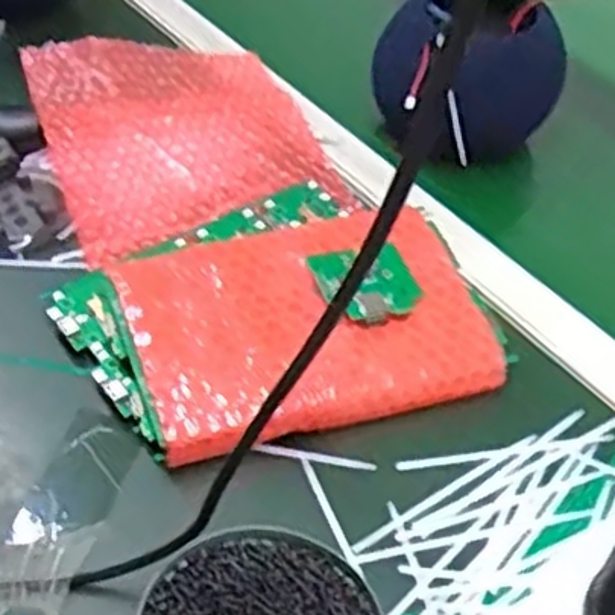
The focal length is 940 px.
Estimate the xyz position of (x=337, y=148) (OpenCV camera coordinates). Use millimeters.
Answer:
(20, -119, 734)

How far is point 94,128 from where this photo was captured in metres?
0.689

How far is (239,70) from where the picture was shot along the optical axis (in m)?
0.760

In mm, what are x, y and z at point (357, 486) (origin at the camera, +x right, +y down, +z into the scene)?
(26, 97, 511)

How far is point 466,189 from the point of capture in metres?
0.768

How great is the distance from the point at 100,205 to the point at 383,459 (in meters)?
0.273

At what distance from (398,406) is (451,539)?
8.4cm

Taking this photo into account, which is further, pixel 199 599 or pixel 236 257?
pixel 236 257

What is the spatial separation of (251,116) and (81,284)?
8.02 inches

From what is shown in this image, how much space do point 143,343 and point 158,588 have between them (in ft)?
0.471

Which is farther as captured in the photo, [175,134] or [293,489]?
[175,134]

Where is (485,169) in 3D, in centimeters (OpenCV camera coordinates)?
(13.3, -10.4, 76.3)

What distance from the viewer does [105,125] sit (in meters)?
0.696

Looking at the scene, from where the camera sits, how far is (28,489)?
0.495 meters

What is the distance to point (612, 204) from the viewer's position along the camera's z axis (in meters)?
0.782

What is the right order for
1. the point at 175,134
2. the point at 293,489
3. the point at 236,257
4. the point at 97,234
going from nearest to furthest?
the point at 293,489
the point at 236,257
the point at 97,234
the point at 175,134

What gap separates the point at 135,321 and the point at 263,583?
0.167m

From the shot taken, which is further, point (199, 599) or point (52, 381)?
point (52, 381)

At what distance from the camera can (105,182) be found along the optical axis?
666mm

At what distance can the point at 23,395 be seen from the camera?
1.759ft

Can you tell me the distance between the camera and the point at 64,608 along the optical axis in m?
0.445

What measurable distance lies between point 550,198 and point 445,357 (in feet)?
0.911

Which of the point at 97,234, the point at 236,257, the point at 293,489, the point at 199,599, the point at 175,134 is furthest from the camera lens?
the point at 175,134
